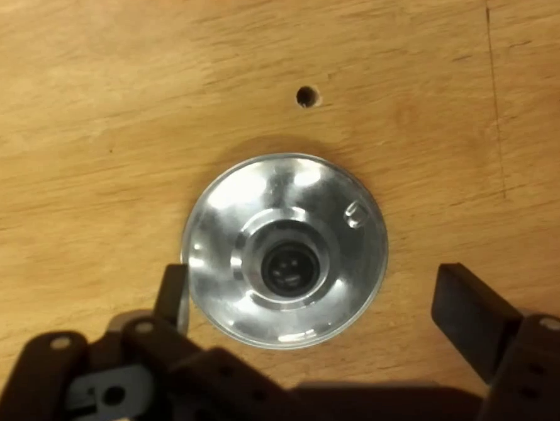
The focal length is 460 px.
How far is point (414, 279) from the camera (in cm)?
22.5
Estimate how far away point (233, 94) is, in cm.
20.4
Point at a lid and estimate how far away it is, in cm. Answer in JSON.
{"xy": [285, 246], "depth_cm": 19.7}
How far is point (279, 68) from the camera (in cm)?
20.0
